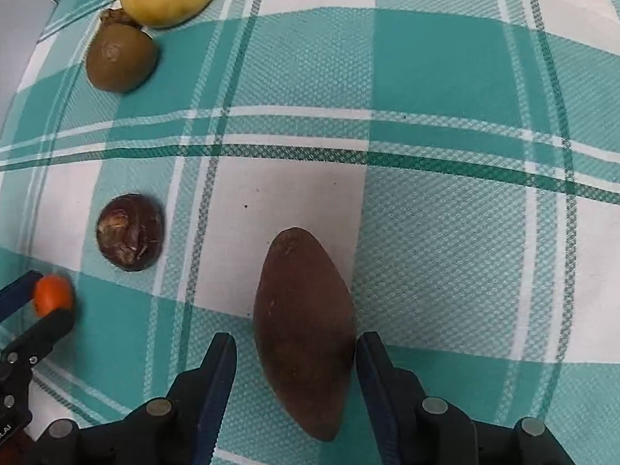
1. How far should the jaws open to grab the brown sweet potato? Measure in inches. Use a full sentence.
The brown sweet potato measures 1.3 in across.
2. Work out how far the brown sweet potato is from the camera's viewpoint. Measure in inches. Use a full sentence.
The estimated depth of the brown sweet potato from the camera is 4.1 in.
